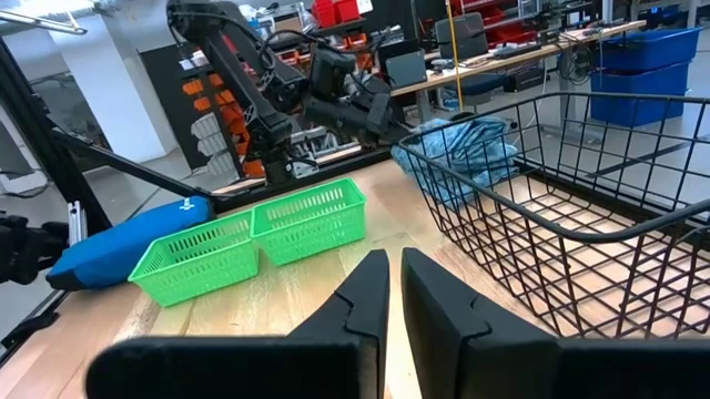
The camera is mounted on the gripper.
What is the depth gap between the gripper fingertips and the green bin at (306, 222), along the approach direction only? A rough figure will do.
Approx. 31 cm.
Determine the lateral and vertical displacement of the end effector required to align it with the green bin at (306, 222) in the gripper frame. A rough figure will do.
7 cm to the left; 12 cm down.
